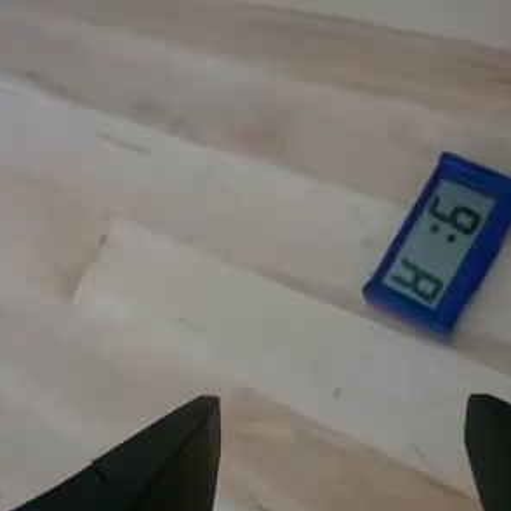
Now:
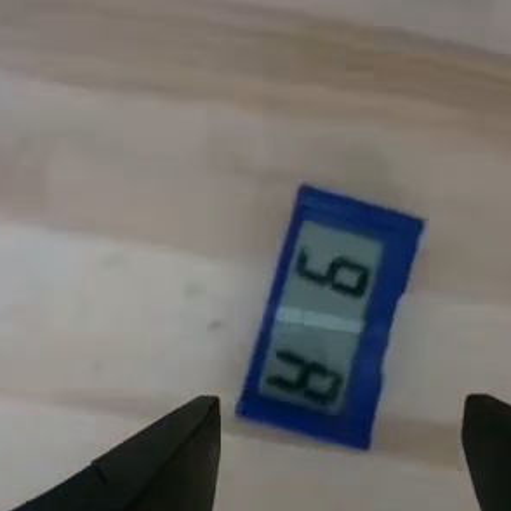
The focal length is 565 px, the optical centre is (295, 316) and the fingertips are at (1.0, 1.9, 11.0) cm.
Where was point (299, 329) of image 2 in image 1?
[421, 248]
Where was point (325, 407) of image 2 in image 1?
[426, 303]
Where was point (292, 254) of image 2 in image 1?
[429, 199]
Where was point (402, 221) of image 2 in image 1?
out of view
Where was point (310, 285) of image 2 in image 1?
[436, 221]
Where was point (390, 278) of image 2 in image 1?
[494, 225]
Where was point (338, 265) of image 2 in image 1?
[459, 210]
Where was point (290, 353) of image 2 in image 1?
[410, 262]
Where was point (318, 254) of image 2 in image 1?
[447, 201]
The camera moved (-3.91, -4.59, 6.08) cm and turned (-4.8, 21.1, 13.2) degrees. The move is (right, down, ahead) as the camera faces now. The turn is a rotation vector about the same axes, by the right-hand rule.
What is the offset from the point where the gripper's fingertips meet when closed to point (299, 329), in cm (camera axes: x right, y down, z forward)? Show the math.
Same point in image 1: (421, 248)
Lens distortion: small
With the camera's turn undone = (421, 248) rotated by (4.8, -21.1, -13.2) degrees = (188, 197)
Disparity in y = 197 − 329 = -132 px
Pixels from centre = 197 − 316 = -119 px
Depth = (focal length × move down − pixels from centre × move ahead) / disparity = (565 × (-4.59) − (-119) × 6.08) / (-132) = (-2593.35 − (-723.52)) / (-132) = -1869.83 / (-132) = 14.2 cm
Right of the camera = (x − centre x) × depth / focal length = (299 − 295) × 14.2 / 565 = 0.1 cm
Down from the camera = (y − centre y) × depth / focal length = (329 − 316) × 14.2 / 565 = 0.3 cm
Offset = (right, down, depth) − fingertips = (0.1, 0.3, 14.2) − (1.0, 1.9, 11.0) = (-0.9, -1.6, 3.2) cm
Would closing now pinch that exact spot? no
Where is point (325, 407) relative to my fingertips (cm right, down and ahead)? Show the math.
Same point in image 1: (426, 303)
Lens distortion: small
With the camera's turn undone = (426, 303) rotated by (4.8, -21.1, -13.2) degrees = (205, 250)
Disparity in y = 250 − 407 = -157 px
Pixels from centre = 250 − 316 = -66 px
Depth = (focal length × move down − pixels from centre × move ahead) / disparity = (565 × (-4.59) − (-66) × 6.08) / (-157) = (-2593.35 − (-401.28)) / (-157) = -2192.07 / (-157) = 14.0 cm
Right of the camera = (x − centre x) × depth / focal length = (325 − 295) × 14.0 / 565 = 0.7 cm
Down from the camera = (y − centre y) × depth / focal length = (407 − 316) × 14.0 / 565 = 2.3 cm
Offset = (right, down, depth) − fingertips = (0.7, 2.3, 14.0) − (1.0, 1.9, 11.0) = (-0.3, 0.4, 3.0) cm
Would closing now pinch that exact spot? no
